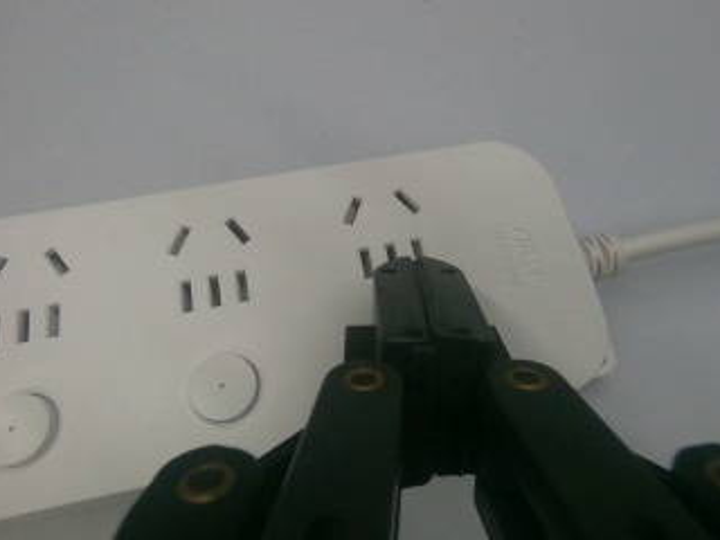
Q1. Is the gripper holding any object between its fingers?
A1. No, there is nothing visible between its fingers.

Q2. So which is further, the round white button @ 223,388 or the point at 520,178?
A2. The point at 520,178

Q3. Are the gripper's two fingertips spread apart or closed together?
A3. The fingertips are closed together.

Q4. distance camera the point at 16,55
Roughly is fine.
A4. Roughly 7 in

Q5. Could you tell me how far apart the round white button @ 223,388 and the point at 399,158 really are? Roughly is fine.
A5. Roughly 3 in

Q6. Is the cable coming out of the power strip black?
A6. No, it's white.

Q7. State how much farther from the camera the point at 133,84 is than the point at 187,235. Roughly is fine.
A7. Roughly 2 in

